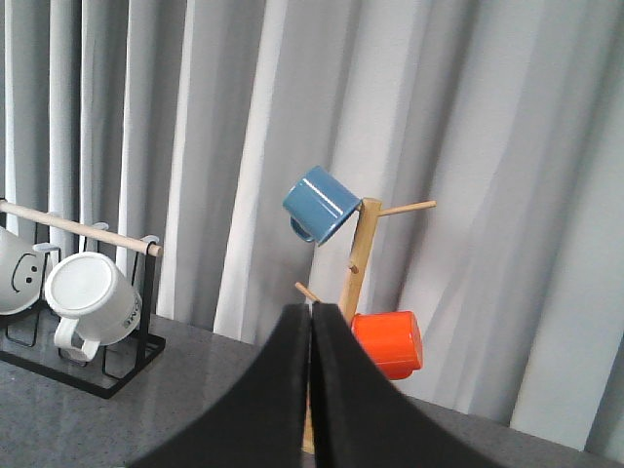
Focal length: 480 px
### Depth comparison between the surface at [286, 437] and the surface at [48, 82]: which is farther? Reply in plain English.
Of the surface at [286, 437] and the surface at [48, 82], the one sitting further away is the surface at [48, 82].

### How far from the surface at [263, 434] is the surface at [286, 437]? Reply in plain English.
The distance from the surface at [286, 437] to the surface at [263, 434] is 0.3cm.

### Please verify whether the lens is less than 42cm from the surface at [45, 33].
no

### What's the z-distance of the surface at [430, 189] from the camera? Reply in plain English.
In camera coordinates, the surface at [430, 189] has a depth of 63.4cm.

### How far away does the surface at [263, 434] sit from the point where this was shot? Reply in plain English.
In camera coordinates, the surface at [263, 434] has a depth of 6.3cm.

